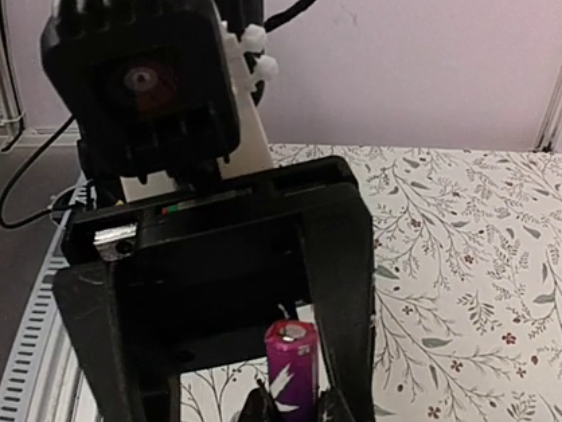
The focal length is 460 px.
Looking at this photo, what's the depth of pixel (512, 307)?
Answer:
49.8 cm
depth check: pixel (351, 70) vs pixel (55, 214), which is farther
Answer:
Pixel (351, 70)
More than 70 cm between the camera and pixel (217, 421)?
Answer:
No
